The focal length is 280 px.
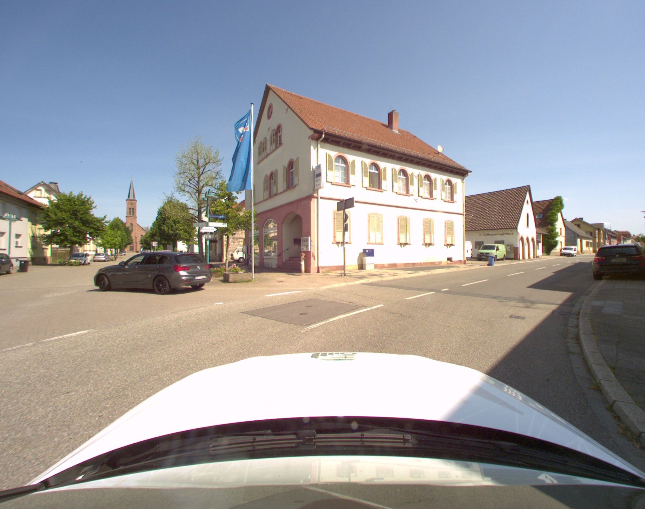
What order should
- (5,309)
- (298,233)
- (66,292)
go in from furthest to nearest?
(298,233), (66,292), (5,309)

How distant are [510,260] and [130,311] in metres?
36.3

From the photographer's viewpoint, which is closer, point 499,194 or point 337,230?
point 337,230

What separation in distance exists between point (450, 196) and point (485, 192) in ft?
75.7

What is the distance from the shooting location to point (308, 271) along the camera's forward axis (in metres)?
16.8

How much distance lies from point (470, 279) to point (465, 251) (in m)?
14.7

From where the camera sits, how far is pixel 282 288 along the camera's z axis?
11.2 metres

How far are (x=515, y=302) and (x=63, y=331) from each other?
1073 cm

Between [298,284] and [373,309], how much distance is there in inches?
224

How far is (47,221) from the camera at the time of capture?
31.2m

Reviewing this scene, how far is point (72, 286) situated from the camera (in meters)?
13.4

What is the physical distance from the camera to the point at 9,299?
934 centimetres

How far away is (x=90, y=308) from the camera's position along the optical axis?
761 centimetres

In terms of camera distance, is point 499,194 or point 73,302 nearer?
point 73,302

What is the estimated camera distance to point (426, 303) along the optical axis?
792cm

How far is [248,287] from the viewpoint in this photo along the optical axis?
11.6 metres

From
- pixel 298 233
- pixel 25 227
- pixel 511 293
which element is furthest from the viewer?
pixel 25 227

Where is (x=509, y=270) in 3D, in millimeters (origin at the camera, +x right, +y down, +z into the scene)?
(12896, 1077, 18866)

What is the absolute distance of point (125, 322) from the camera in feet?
20.2

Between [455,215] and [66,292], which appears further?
[455,215]

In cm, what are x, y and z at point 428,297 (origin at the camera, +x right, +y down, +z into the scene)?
(338, 135, 881)

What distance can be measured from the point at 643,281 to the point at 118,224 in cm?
8190

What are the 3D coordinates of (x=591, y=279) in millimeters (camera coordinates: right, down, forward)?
(13167, 1196, 13308)
